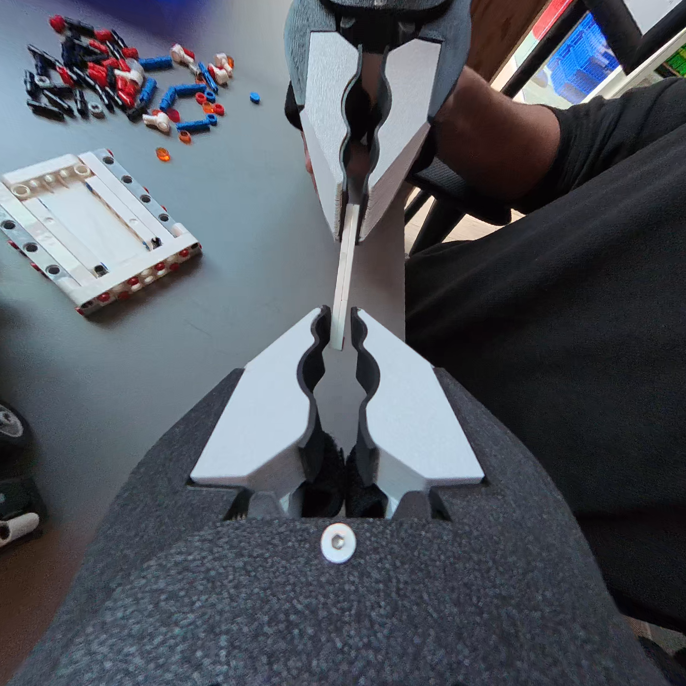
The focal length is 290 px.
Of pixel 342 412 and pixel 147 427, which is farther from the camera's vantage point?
pixel 342 412

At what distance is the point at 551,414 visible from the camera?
0.227 m

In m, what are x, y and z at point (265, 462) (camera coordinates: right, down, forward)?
(-0.018, 0.027, 0.066)

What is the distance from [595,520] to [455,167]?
352 millimetres

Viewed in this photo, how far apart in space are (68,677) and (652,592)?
0.314 meters

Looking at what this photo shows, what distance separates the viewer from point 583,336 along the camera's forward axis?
218 mm

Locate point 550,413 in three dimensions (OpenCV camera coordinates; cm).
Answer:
(16.4, 5.6, 22.7)

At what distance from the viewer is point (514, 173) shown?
1.015 feet

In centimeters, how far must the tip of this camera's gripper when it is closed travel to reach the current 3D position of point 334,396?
6.6

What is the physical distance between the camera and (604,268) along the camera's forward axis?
0.710ft

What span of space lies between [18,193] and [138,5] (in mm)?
204

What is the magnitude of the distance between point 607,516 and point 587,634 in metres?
0.236

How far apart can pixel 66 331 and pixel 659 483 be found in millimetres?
358

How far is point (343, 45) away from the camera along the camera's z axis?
5.56 inches

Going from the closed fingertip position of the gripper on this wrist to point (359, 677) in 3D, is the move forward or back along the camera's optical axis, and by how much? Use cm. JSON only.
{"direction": "back", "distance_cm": 11.6}

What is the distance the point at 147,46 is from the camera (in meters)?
0.223

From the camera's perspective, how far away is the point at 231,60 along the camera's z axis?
0.246 m

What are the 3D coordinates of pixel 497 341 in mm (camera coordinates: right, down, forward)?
(141, -1, 261)

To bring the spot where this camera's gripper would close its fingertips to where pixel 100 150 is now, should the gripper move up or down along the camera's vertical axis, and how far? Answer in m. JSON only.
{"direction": "up", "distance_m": 0.106}

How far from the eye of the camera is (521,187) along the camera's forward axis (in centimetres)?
32.0

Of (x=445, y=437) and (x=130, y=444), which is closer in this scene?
(x=445, y=437)

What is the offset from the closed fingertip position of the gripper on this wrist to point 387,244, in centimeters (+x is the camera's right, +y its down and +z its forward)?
(3.9, -7.3, 10.1)

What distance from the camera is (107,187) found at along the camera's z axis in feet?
0.574

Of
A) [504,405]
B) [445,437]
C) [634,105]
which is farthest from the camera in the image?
[634,105]

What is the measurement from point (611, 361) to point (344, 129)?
9.13 inches

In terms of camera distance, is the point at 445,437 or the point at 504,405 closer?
the point at 445,437

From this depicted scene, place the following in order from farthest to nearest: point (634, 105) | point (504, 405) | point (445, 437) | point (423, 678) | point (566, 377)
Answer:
point (634, 105) → point (504, 405) → point (566, 377) → point (445, 437) → point (423, 678)
